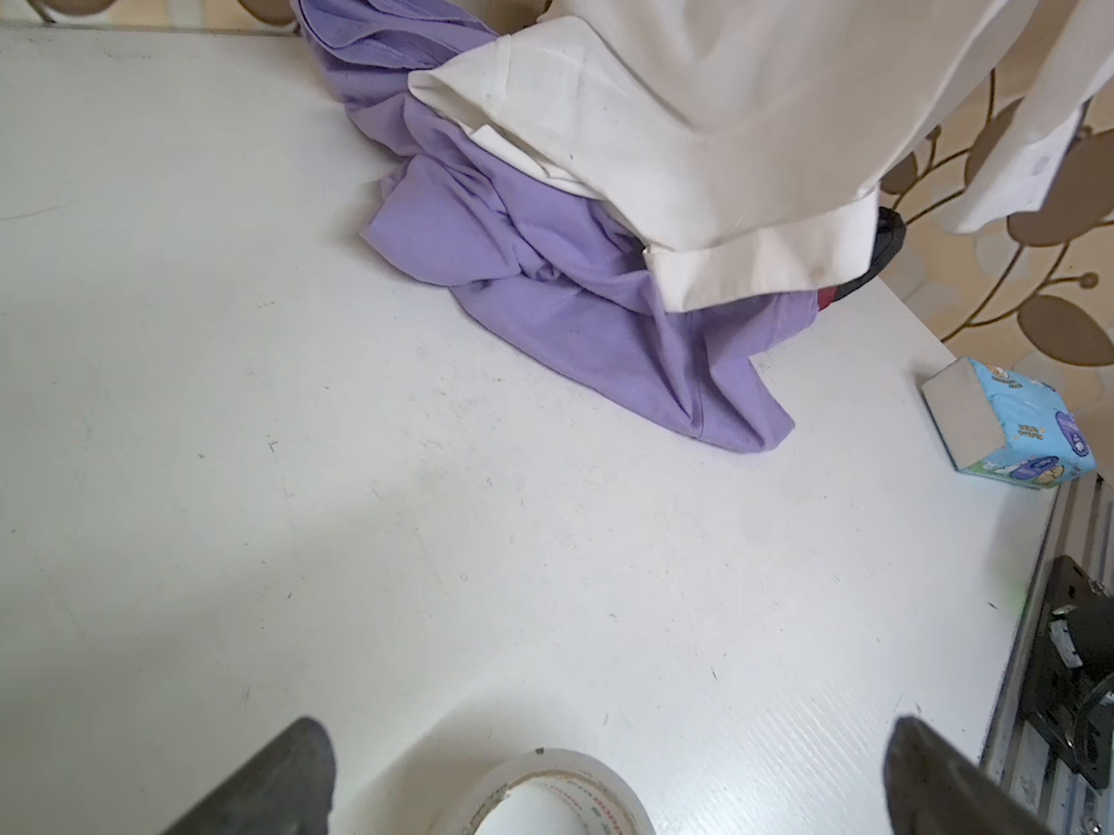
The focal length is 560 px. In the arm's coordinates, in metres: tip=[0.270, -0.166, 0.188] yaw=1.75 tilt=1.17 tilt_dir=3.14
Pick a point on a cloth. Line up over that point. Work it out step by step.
Cloth: at (527, 250)
Going straight down, the gripper lands at: (451, 831)
Gap right in the picture ~ 0.000 m
Gap up in the picture ~ 0.316 m
Picture right, in the arm's axes = (cos(yaw), sin(yaw)) = (cos(1.75), sin(1.75)) = (-0.178, 0.984)
Picture up, in the arm's axes = (-sin(yaw), cos(yaw)) = (-0.984, -0.178)
Move = gap right * picture right + gap up * picture up = 0.000 * (-0.178, 0.984) + 0.316 * (-0.984, -0.178) = (-0.311, -0.056) m
New position = tip + move = (0.270, -0.166) + (-0.311, -0.056) = (-0.041, -0.222) m
Length of the move = sqrt((-0.311)**2 + (-0.056)**2) = 0.316 m
Lined up before the move (within 0.02 m)? 0.316 >= 0.02, so no
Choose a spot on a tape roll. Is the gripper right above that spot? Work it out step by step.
Tape roll: at (588, 788)
Going straight down, the gripper lands at: (451, 831)
Gap right in the picture ~ 0.052 m
Gap up in the picture ~ 0.015 m
Picture right, in the arm's axes = (cos(yaw), sin(yaw)) = (cos(1.75), sin(1.75)) = (-0.178, 0.984)
Picture up, in the arm's axes = (-sin(yaw), cos(yaw)) = (-0.984, -0.178)
Move = gap right * picture right + gap up * picture up = 0.052 * (-0.178, 0.984) + 0.015 * (-0.984, -0.178) = (-0.024, 0.048) m
New position = tip + move = (0.270, -0.166) + (-0.024, 0.048) = (0.246, -0.118) m
Length of the move = sqrt((-0.024)**2 + 0.048**2) = 0.054 m
Lined up (within 0.02 m)? 0.054 >= 0.02, so no
